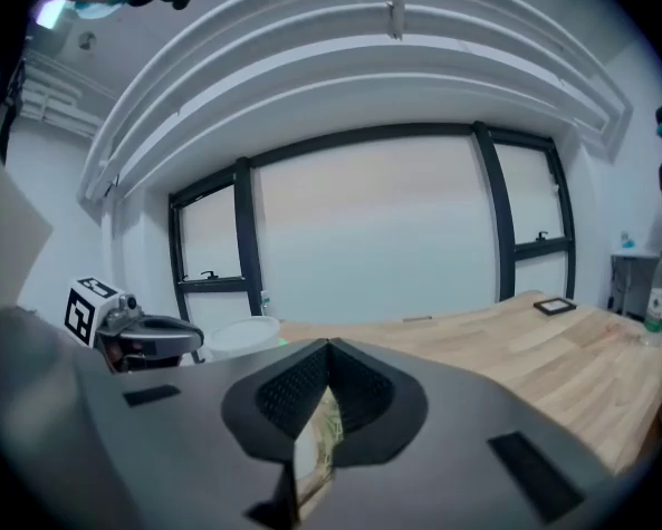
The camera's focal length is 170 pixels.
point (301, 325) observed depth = 74.8cm
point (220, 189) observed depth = 110.6cm
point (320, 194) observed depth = 102.6cm
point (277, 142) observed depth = 92.3cm
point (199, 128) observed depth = 76.0cm
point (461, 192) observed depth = 86.7cm
